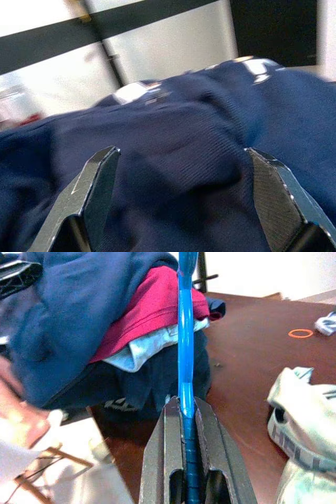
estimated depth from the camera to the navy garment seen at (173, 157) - 4.4 inches
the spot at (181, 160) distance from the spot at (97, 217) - 1.9 inches
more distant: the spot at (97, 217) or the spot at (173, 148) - the spot at (173, 148)
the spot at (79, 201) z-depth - 2.7 inches
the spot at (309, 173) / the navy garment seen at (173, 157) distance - 2.7 inches
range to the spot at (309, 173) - 4.2 inches
